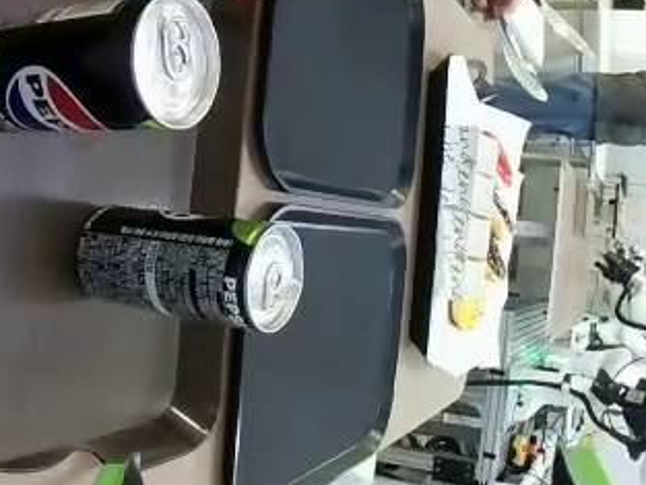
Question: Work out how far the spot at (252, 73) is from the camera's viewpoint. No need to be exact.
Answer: 534 mm

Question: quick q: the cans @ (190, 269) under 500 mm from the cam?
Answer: yes

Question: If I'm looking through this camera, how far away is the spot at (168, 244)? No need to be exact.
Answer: 348 mm

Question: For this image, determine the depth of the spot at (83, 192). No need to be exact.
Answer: 393 mm

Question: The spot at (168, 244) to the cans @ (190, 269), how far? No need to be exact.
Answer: 18 mm

